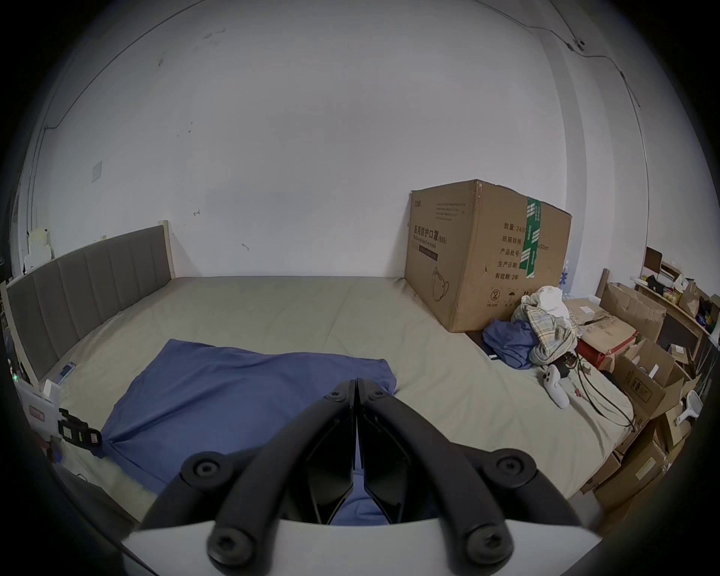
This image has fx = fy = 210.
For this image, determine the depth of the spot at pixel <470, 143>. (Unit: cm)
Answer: Depth: 97.5 cm.
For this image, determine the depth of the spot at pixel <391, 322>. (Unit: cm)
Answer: Depth: 72.2 cm.
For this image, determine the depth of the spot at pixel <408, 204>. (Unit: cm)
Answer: Depth: 110.2 cm.
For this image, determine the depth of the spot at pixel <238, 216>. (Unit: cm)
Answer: Depth: 103.0 cm.
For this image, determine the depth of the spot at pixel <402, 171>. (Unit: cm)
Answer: Depth: 103.2 cm.
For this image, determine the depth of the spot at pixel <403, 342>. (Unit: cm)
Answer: Depth: 60.8 cm.
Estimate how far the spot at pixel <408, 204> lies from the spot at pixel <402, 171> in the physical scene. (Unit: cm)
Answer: It comes to 18.6 cm.
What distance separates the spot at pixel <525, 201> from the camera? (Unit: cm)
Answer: Approximately 52.4 cm.
